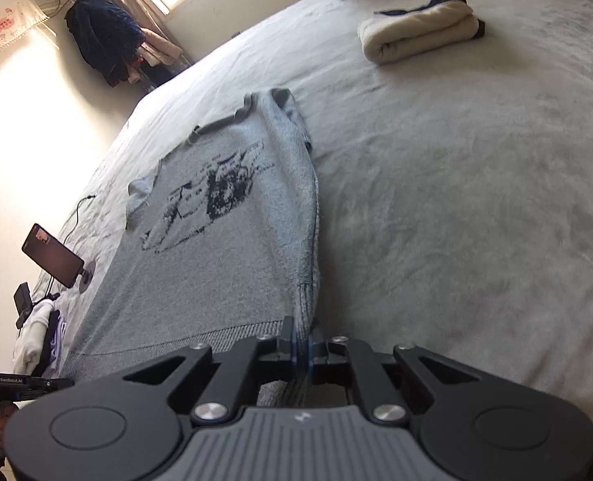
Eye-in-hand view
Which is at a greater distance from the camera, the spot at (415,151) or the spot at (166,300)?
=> spot at (166,300)
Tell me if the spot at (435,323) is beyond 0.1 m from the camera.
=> Yes
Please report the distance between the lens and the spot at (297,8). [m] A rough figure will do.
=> 1.04
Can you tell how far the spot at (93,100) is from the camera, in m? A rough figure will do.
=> 1.95
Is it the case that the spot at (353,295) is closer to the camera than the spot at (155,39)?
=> Yes
